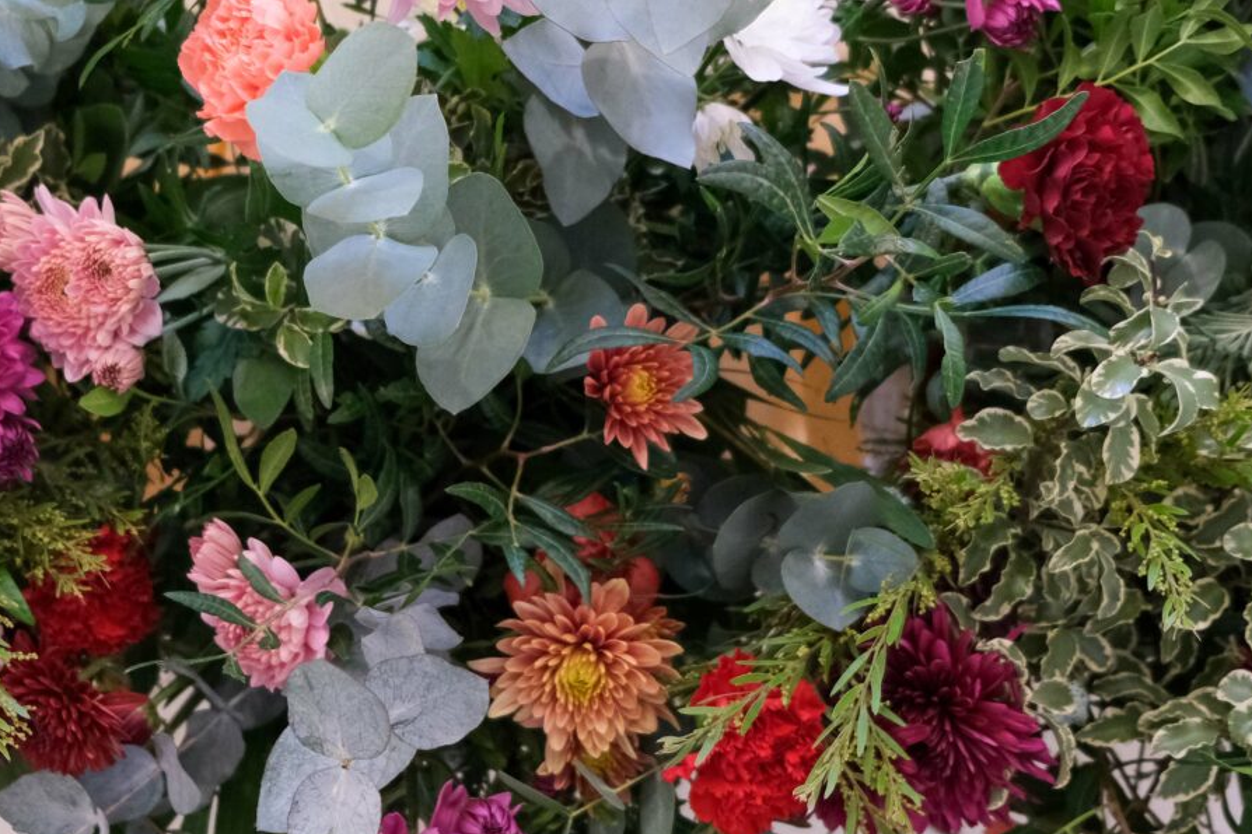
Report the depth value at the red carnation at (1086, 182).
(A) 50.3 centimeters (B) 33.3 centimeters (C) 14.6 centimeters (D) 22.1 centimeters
(A)
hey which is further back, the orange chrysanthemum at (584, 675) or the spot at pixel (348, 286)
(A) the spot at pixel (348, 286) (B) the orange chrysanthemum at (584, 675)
(B)
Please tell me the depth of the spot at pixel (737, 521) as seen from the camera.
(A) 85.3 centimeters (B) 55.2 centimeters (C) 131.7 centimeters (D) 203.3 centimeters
(B)
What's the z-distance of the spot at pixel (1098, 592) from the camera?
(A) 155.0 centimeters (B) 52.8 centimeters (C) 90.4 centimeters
(B)
